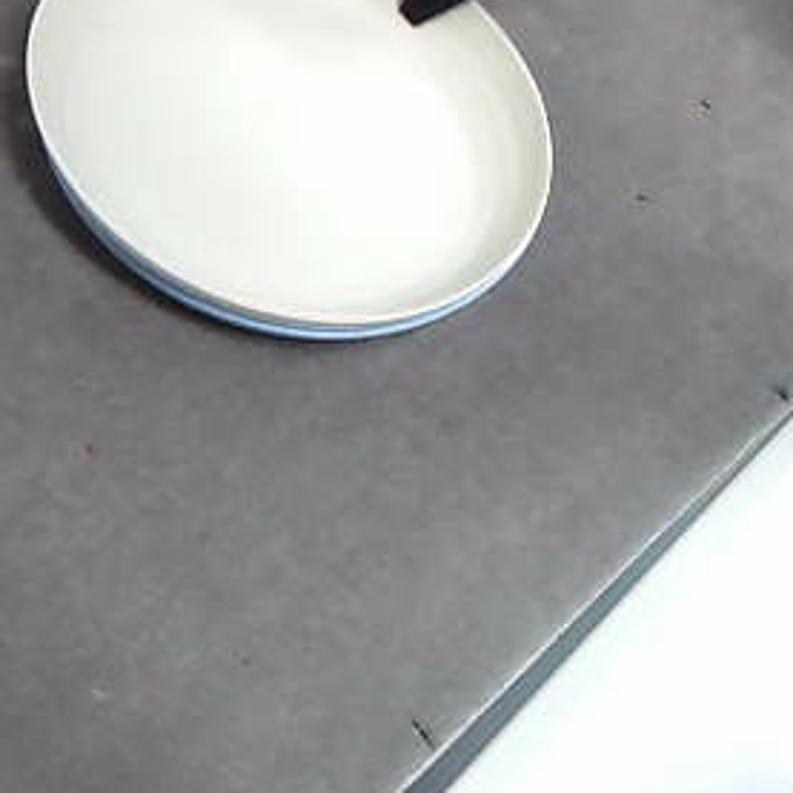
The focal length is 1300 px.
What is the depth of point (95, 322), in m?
0.456
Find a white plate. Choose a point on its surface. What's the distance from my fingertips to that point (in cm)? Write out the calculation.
Where the fingertips would meet: at (421, 640), depth ~ 12.3 cm
White plate: at (322, 167), depth ~ 51.7 cm
Forward = object depth - fingertip depth = 51.7 - 12.3 = 39.4 cm
Right of the fingertips ~ -3.6 cm
Down from the fingertips ~ -9.4 cm
Straight-line distance = sqrt(forward**2 + right**2 + down**2) = sqrt(39.4**2 + (-3.6)**2 + (-9.4)**2) = 40.7 cm
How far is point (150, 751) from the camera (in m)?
0.383
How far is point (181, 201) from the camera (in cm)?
48.6
